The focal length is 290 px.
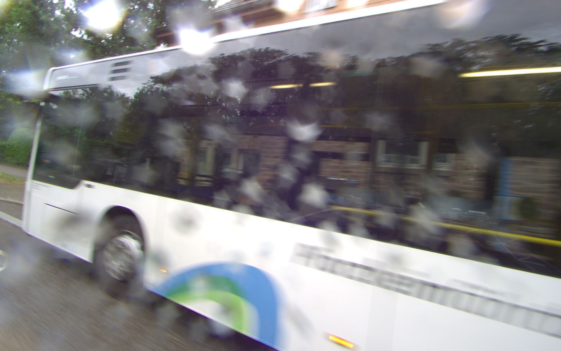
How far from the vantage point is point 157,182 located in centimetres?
330

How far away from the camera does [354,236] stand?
422cm

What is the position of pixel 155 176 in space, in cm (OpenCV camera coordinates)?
(-144, -7, 330)

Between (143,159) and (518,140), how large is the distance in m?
4.33

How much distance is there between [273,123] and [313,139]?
2447mm

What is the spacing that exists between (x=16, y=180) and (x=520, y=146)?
52.3 feet

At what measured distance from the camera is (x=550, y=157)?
3.29 meters

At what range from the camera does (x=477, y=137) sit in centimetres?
349

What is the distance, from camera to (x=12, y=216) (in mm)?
6589

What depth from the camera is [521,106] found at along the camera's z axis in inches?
86.1

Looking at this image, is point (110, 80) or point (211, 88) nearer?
point (211, 88)

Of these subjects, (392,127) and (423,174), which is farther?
(392,127)

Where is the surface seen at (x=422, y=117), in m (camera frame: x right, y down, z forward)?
(0.88, -0.39, 1.79)

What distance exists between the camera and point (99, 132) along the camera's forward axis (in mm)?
3600

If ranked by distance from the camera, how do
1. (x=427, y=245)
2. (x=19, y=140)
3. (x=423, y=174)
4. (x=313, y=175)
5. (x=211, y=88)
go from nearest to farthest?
(x=423, y=174) < (x=313, y=175) < (x=211, y=88) < (x=427, y=245) < (x=19, y=140)

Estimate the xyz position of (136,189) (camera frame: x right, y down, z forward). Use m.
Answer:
(-1.60, 0.06, 3.18)

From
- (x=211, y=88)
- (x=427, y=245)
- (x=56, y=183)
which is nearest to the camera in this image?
(x=211, y=88)

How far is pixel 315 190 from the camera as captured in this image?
274cm

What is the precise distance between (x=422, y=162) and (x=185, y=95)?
2284mm

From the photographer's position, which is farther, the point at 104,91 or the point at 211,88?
the point at 104,91

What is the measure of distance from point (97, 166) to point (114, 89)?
96cm

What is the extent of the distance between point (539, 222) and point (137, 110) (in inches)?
205

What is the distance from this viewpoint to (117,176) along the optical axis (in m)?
3.24
